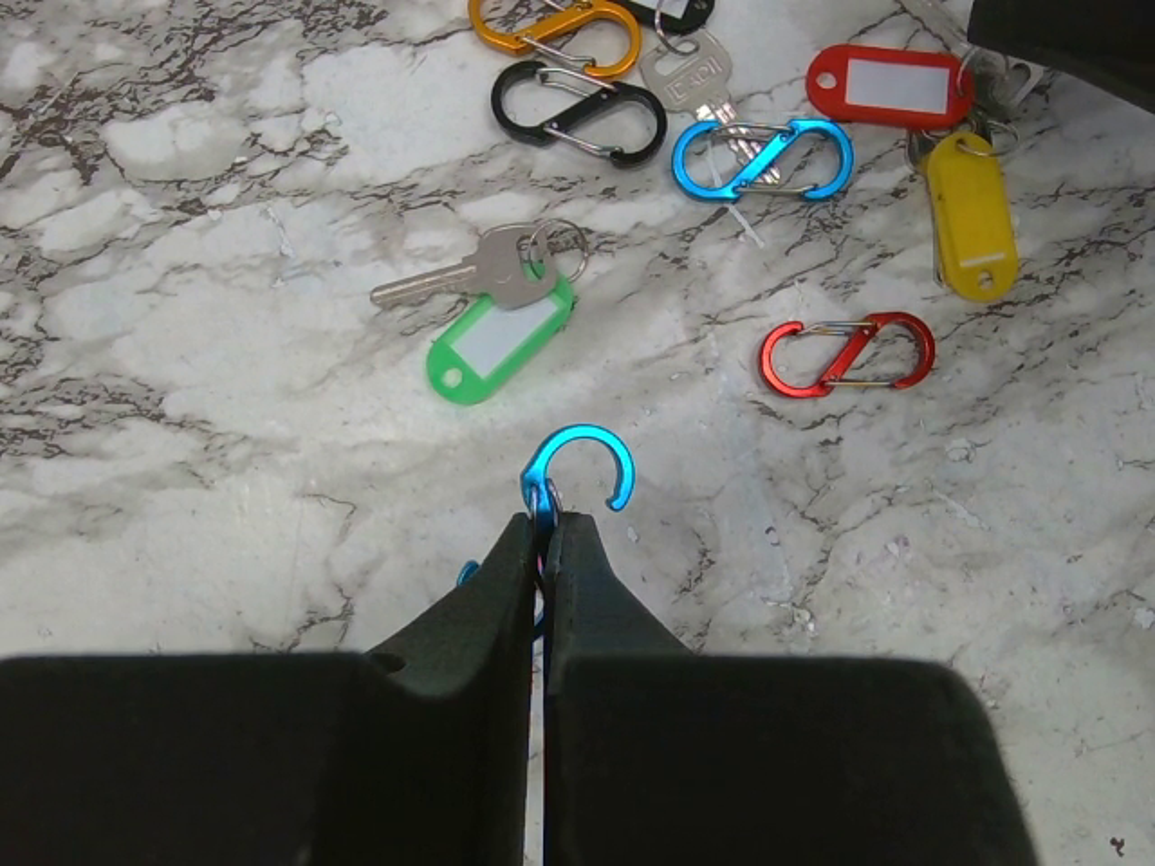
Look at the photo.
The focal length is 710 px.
Please state whether the green plastic key tag at (x=491, y=341) is down or up from the orange carabiner at (x=544, y=31) in the image frame.
=> down
To bring the green plastic key tag at (x=491, y=341) over to the yellow-tagged key at (x=968, y=197), does the robot need to move it down or up in the image?
=> up
Pretend the robot grabs the yellow-tagged key at (x=968, y=197) and brings it to the green plastic key tag at (x=491, y=341). Does the gripper carry it left or right in the frame?
=> left
To move the green plastic key tag at (x=491, y=341) onto the spot where the blue S-shaped metal carabiner clip at (x=780, y=139) is, which way and how far in camera left/right, up/down and forward/back? In inches, please.
=> right by 3.2 in, then up by 2.3 in, then forward by 0.0 in
The orange carabiner at (x=544, y=31): which way does the yellow-tagged key at (x=968, y=197) have to move to get there, right or left?
=> left
